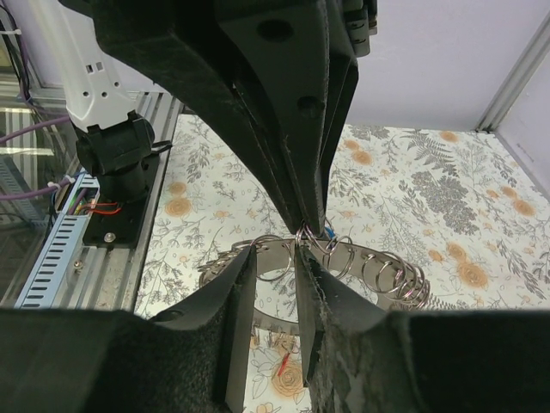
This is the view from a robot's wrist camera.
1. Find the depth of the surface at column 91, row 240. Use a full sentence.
From where the picture was taken, the surface at column 91, row 240 is about 45.0 cm away.
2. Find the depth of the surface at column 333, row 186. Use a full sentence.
From where the picture was taken, the surface at column 333, row 186 is about 58.5 cm away.
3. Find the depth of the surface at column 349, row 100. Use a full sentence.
From where the picture was taken, the surface at column 349, row 100 is about 15.4 cm away.
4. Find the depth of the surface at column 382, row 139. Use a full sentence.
From where the picture was taken, the surface at column 382, row 139 is about 69.8 cm away.
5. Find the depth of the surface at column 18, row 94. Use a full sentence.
From where the picture was taken, the surface at column 18, row 94 is about 65.4 cm away.
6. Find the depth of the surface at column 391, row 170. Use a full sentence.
From where the picture was taken, the surface at column 391, row 170 is about 63.3 cm away.
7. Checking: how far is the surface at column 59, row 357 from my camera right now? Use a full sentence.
The surface at column 59, row 357 has a depth from the camera of 3.2 cm.
